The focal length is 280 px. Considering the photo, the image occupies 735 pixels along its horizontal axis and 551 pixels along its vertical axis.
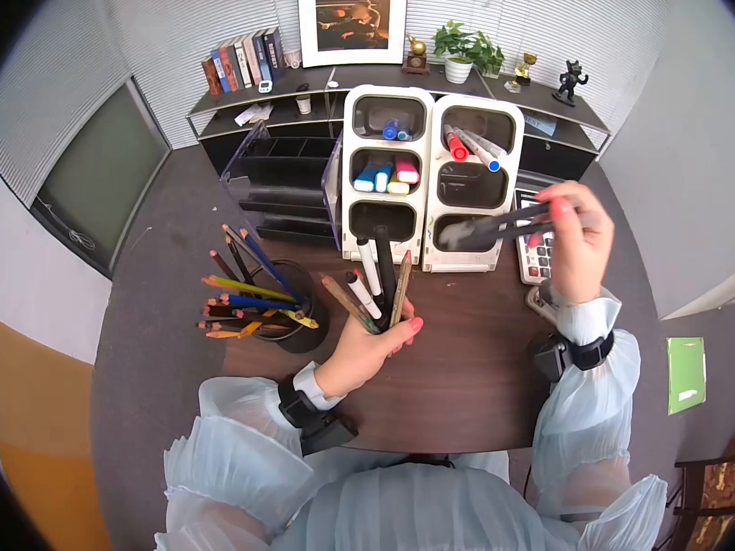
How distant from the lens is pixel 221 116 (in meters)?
1.201

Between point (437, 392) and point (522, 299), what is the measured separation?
0.614 feet

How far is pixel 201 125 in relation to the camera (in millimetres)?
1209

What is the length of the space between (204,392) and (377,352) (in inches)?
8.55

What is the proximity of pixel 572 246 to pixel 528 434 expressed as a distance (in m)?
0.269

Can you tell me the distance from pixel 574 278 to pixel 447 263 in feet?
0.648

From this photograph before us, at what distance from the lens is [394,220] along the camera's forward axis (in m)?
0.397

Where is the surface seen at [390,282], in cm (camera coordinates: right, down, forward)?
(2.2, 0.7, 27.2)

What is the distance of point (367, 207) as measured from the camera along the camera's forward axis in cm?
39.5

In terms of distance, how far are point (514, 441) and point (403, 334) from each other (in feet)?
0.723

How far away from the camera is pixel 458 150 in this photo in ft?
0.785

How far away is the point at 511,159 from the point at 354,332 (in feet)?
0.863

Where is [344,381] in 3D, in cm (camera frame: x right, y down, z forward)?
(-2.5, 10.9, 27.5)

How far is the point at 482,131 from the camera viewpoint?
0.341 meters

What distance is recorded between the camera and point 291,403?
0.879 ft

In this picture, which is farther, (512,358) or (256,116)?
(256,116)

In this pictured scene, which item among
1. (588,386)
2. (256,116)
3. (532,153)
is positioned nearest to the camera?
(588,386)

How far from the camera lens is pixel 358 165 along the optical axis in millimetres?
400

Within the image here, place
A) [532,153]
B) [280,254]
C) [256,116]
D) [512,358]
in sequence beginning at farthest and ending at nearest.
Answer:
1. [532,153]
2. [256,116]
3. [280,254]
4. [512,358]

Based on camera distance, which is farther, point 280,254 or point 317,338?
point 280,254

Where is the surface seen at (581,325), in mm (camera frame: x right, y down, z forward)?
(198, 48, 205)

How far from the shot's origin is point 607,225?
15.9 centimetres

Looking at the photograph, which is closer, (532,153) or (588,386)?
(588,386)
